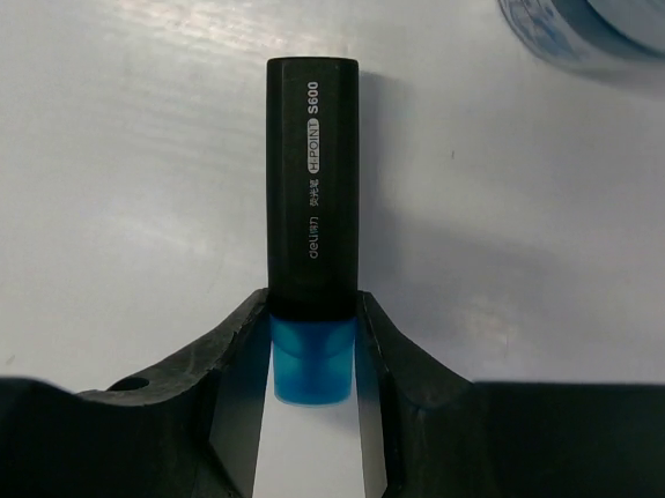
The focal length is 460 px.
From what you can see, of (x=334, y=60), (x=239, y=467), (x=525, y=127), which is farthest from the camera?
(x=525, y=127)

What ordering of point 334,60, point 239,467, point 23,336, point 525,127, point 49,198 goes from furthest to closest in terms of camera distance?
point 23,336, point 49,198, point 525,127, point 334,60, point 239,467

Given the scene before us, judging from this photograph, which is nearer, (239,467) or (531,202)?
(239,467)

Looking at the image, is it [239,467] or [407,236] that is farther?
[407,236]

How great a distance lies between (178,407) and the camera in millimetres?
56

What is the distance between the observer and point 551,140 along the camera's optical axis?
13.9cm

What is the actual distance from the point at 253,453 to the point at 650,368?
0.462 ft

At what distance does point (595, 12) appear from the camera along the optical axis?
0.082 metres

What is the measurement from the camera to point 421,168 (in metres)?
0.147

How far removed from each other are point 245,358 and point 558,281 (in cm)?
11.1

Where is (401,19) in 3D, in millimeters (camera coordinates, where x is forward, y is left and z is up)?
(134, -21, 69)

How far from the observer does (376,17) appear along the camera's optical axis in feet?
0.441

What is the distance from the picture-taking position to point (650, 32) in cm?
7.7

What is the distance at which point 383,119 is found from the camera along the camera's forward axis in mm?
144

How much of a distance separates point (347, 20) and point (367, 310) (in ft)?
0.285

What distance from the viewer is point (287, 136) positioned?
0.115m

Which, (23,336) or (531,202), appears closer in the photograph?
(531,202)

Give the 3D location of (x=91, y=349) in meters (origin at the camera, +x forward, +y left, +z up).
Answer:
(0.189, 0.101, -0.042)

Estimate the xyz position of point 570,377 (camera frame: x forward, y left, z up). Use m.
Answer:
(0.164, -0.086, -0.046)

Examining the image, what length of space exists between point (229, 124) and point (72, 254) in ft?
0.275

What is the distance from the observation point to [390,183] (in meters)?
0.150

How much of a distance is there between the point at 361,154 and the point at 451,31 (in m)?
0.045

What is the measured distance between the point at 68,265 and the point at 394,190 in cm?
13.0
